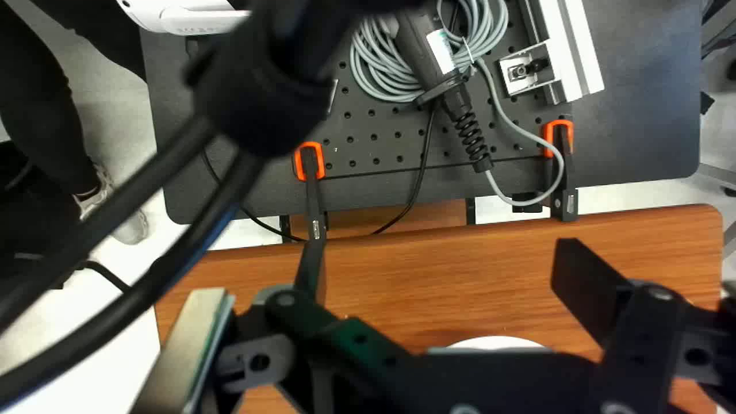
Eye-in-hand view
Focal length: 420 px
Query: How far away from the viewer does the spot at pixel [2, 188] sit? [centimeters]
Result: approximately 112.8 cm
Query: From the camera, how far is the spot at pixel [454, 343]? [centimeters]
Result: approximately 46.6 cm
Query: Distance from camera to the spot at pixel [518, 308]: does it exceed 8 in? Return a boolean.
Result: true
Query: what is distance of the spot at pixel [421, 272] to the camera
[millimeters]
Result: approximately 455 mm
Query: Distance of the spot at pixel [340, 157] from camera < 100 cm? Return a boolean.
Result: true
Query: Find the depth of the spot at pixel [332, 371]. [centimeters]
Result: approximately 9.0 cm
